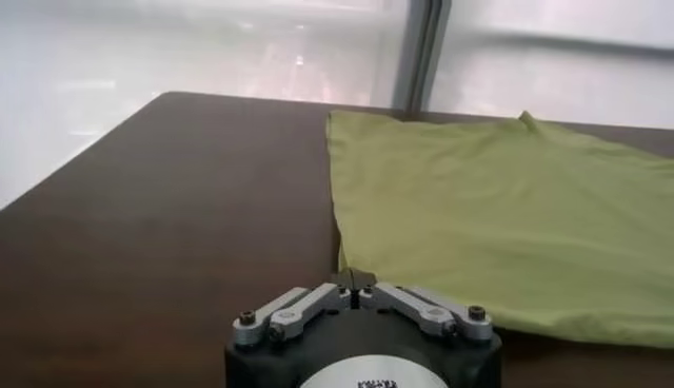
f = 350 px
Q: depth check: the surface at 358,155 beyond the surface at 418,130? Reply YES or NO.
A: NO.
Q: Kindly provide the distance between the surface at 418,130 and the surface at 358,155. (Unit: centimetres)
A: 12.9 cm.
